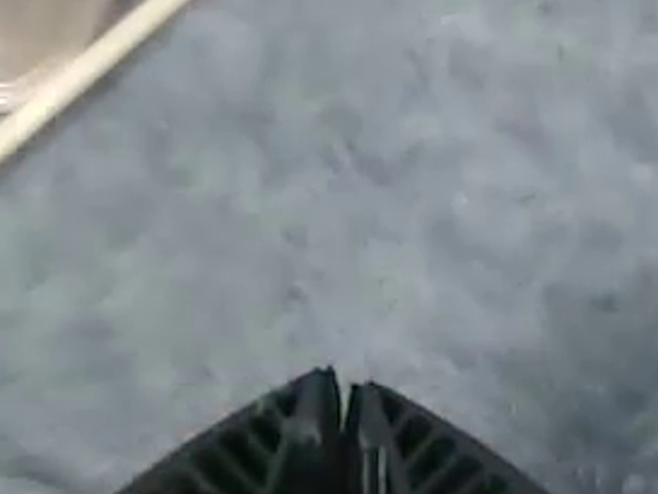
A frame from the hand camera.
Operator: Measure the spot at pixel (25, 116) to the spot at pixel (439, 478), straight line. I need it in inches.
Robot: The distance is about 6.7in.
Operator: Measure the spot at pixel (138, 85) to the spot at pixel (288, 247), straight line. I need it in inches.
Robot: The distance is about 2.1in.
Operator: Measure the spot at pixel (651, 87) to the spot at pixel (85, 18), straight line. I need it in inches.
Robot: The distance is about 5.2in.
Operator: At what distance from the camera does the spot at pixel (483, 44) appear? I need it in inches.
Robot: The depth is 10.1in.
